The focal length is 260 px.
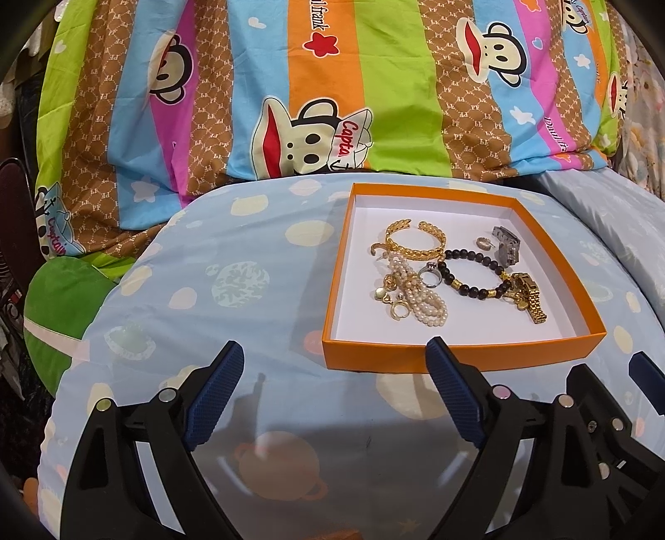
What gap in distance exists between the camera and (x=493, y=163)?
373 mm

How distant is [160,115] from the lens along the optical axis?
37.9cm

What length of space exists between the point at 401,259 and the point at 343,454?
0.145 metres

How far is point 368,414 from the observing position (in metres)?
0.122

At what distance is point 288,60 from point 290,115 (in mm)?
119

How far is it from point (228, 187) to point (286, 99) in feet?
0.592

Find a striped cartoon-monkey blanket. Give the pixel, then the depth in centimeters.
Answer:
(333, 92), 36.8 centimeters

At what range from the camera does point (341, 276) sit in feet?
0.611

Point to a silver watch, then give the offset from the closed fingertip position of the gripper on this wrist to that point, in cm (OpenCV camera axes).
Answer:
(507, 245), offset (16.0, -5.7, 6.3)

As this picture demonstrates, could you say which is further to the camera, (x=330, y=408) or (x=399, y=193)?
(x=399, y=193)

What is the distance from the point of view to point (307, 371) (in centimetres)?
14.6

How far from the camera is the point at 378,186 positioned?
279mm

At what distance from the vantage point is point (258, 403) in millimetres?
129

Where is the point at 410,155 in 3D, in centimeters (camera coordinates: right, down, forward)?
(13.5, -19.8, 39.6)

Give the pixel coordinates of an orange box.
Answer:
(457, 353)

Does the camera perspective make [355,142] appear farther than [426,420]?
Yes

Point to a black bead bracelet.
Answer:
(474, 274)

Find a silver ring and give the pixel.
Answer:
(430, 274)

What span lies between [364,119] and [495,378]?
1.371ft

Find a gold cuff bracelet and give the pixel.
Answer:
[416,245]

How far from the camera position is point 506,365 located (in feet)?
0.408

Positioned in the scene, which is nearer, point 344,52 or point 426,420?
point 426,420

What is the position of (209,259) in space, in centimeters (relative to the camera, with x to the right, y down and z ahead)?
(-12.2, -1.1, 23.4)
